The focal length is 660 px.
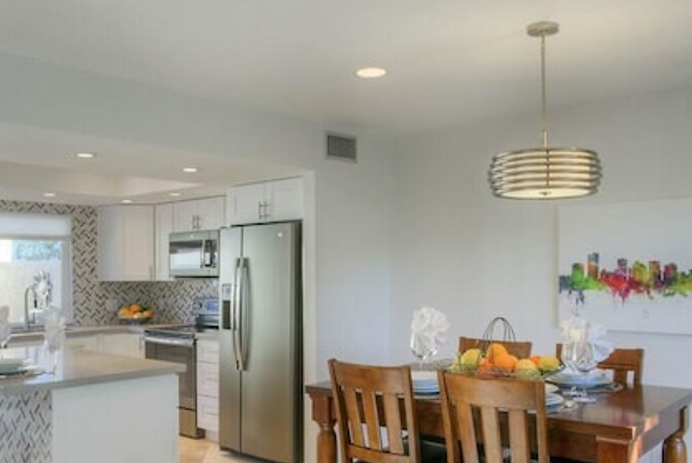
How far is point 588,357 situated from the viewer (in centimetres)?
284

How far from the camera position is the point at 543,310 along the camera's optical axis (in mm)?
4460

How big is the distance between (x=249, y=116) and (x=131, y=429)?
2017mm

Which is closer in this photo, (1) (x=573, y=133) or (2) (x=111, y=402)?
(2) (x=111, y=402)

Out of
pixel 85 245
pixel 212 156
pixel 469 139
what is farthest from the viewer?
pixel 85 245

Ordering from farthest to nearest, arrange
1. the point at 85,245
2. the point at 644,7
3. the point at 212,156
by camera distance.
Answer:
the point at 85,245 > the point at 212,156 > the point at 644,7

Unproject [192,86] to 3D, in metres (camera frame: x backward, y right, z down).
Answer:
(-3.70, -0.86, -0.80)

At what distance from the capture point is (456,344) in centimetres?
484

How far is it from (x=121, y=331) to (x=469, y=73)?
4.20m

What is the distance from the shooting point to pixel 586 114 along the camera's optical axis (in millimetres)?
4371

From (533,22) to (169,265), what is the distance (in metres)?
4.28

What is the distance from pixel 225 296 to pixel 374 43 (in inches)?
102

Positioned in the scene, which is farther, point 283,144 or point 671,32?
point 283,144

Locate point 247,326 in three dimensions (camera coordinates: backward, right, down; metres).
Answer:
(-4.85, -0.73, 0.71)

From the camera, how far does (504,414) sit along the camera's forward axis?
8.07ft

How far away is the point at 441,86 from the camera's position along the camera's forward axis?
12.6 ft

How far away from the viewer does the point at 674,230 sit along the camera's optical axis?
13.0ft

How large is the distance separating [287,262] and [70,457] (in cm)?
198

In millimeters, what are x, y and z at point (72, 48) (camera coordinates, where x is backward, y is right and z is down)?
(-3056, -1270, -845)

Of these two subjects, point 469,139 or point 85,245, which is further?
point 85,245

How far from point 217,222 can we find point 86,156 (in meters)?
2.09

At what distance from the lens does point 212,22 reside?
9.18 feet

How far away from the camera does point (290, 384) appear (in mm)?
4599
